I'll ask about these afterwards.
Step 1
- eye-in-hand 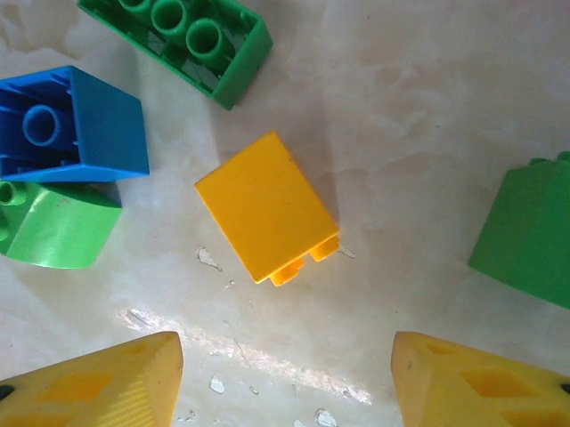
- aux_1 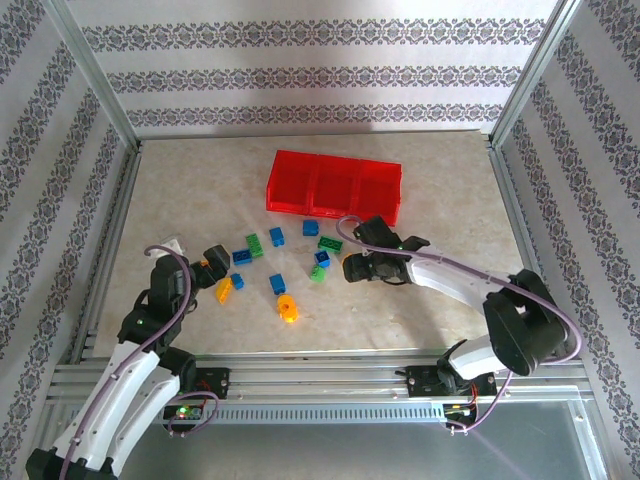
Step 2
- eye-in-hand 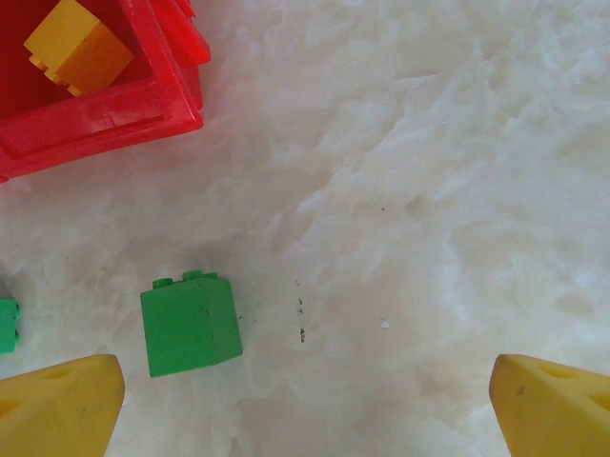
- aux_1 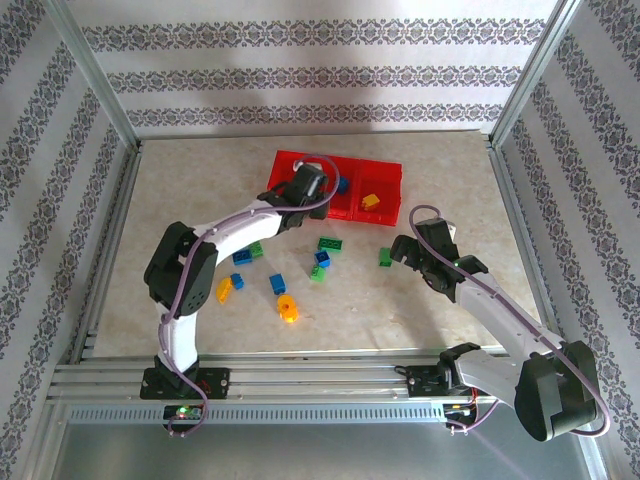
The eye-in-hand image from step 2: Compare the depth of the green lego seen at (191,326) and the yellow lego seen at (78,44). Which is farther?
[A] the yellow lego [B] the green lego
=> [A]
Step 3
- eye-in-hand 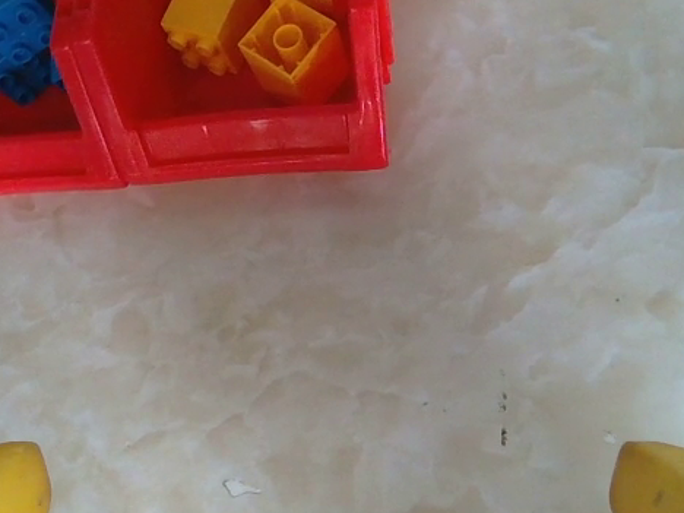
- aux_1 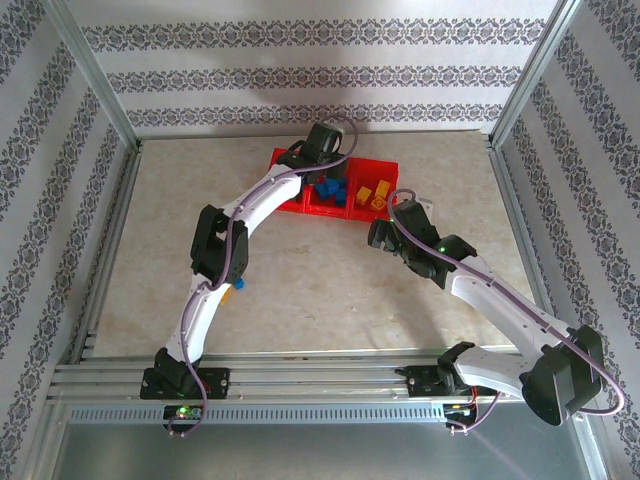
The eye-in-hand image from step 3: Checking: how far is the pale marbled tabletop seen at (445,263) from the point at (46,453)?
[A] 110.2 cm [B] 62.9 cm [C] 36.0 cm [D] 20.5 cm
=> [D]
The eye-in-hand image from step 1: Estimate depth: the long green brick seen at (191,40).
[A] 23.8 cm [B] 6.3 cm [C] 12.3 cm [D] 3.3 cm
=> [C]
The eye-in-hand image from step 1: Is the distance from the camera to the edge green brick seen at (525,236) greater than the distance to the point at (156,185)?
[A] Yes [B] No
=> [B]
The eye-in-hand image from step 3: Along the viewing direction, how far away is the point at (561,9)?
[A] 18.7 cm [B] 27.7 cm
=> [B]
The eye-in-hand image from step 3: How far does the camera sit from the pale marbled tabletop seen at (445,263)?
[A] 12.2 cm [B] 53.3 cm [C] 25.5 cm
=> [C]
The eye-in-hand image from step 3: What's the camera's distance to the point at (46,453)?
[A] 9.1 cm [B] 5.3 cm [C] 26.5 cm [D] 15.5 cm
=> [C]
